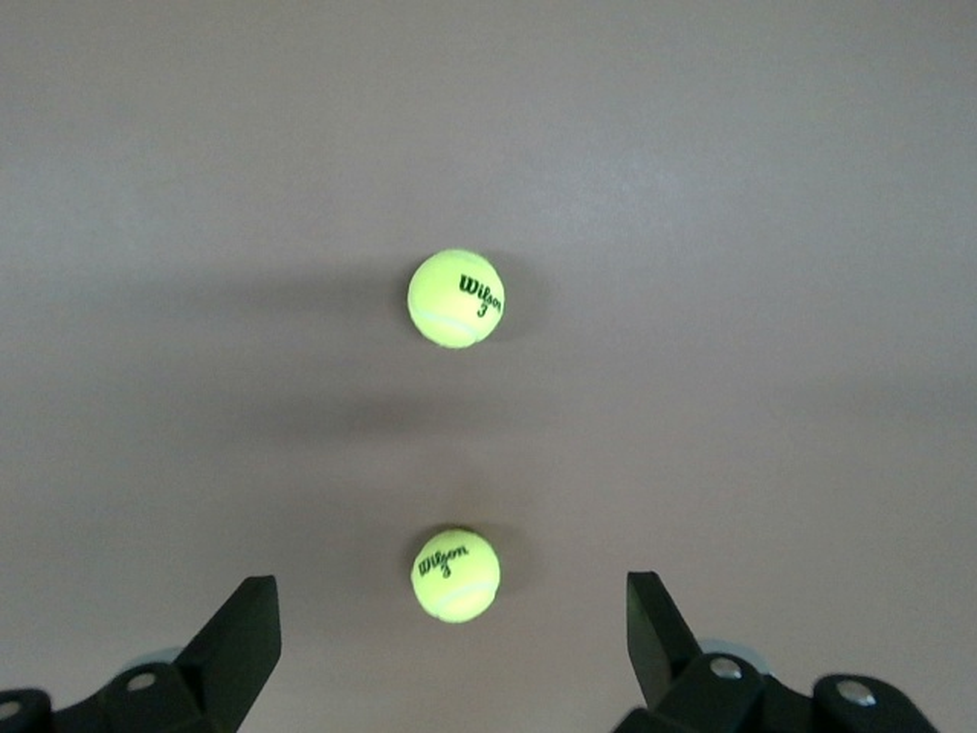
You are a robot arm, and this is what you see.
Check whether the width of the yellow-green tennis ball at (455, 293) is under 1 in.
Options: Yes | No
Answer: No
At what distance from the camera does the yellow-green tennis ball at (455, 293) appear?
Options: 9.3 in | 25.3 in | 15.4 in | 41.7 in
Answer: 15.4 in
